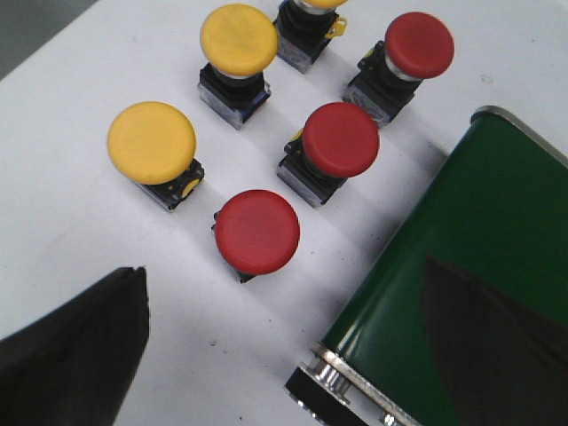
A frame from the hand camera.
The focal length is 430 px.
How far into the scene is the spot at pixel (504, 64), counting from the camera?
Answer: Approximately 32.6 centimetres
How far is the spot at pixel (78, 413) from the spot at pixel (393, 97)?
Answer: Approximately 23.2 centimetres
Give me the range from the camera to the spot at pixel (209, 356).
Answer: Approximately 24.8 centimetres
